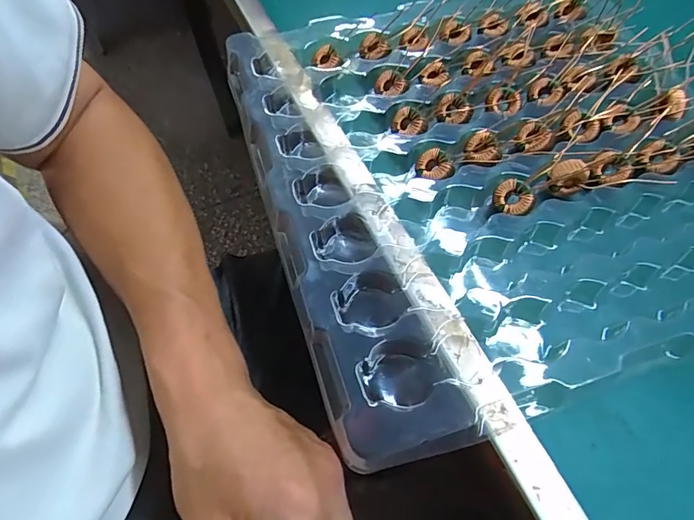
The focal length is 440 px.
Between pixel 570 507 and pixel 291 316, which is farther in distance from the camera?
pixel 291 316

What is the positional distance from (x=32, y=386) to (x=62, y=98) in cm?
16.2

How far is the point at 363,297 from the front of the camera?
9.18 inches

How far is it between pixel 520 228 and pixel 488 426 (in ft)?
0.350

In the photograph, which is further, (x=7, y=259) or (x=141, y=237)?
(x=141, y=237)

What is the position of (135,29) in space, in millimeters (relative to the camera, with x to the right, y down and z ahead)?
(-674, -734, 1409)

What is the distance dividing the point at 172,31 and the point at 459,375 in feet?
4.989

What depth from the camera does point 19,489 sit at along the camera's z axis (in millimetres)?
211

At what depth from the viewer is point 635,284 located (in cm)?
23.2

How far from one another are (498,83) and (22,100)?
0.280 metres

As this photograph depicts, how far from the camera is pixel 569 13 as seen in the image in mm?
333

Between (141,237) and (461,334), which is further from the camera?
(141,237)

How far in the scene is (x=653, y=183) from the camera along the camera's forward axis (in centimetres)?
25.2

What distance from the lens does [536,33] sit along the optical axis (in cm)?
32.1

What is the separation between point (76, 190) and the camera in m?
0.272

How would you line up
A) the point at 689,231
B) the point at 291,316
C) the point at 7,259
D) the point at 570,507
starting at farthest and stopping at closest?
1. the point at 291,316
2. the point at 689,231
3. the point at 7,259
4. the point at 570,507

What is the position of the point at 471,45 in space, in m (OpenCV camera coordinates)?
(0.088, -0.153, 0.315)

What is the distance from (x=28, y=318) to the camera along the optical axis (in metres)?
0.225

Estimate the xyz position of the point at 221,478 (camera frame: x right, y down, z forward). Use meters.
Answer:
(-0.058, 0.100, 0.204)

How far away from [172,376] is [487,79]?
26.6 centimetres

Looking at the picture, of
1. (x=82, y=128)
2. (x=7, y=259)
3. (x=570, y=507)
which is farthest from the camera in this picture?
(x=82, y=128)

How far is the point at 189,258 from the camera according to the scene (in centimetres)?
27.1

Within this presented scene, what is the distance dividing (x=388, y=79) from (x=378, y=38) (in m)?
0.040
